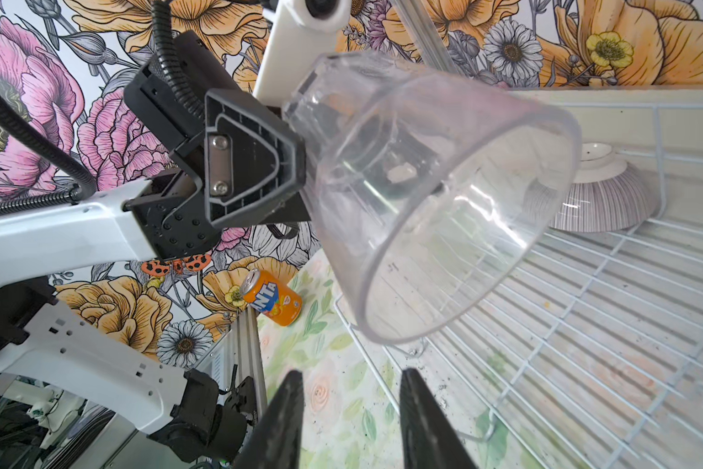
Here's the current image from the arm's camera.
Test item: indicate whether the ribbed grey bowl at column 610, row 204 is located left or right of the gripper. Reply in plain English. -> Right, that's it.
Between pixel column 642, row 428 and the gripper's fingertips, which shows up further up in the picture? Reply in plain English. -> In the picture, the gripper's fingertips appear further up.
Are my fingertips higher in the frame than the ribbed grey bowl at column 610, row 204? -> No.
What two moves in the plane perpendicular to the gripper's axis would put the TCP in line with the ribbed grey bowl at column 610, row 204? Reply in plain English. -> Shift 9.8 inches right and 1.5 inches down.
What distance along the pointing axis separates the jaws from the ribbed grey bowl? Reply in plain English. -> 7.8 inches.
